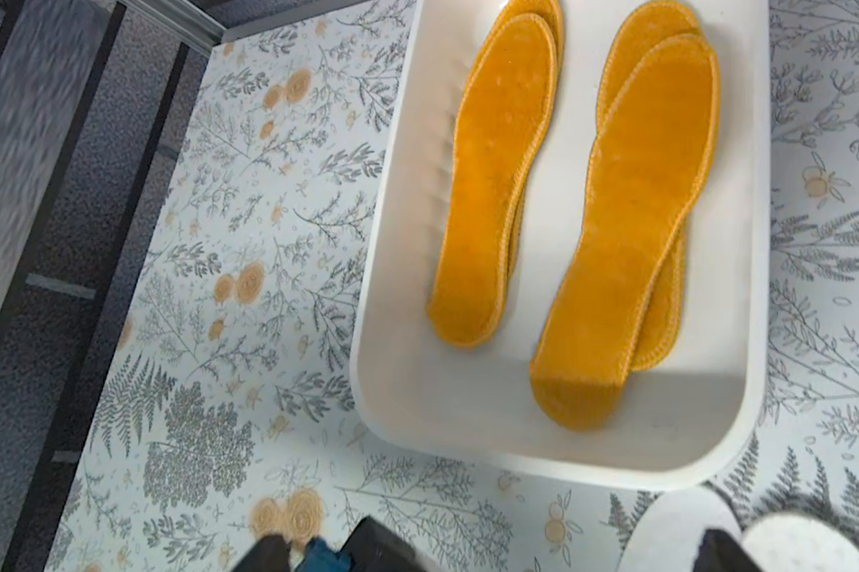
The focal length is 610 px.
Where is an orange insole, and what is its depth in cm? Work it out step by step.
Pixel: (650, 161)
Edge pixels: (549, 415), (699, 37)
Apparent size = sqrt((699 - 549)^2 + (415 - 37)^2) = 407 px
True size ≈ 23.5 cm
Depth = focal length * true size / apparent size = 610 * 23.5 / 407 = 35.2 cm
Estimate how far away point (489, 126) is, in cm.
44.8
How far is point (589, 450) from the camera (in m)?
0.341
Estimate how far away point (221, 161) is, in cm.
67.7
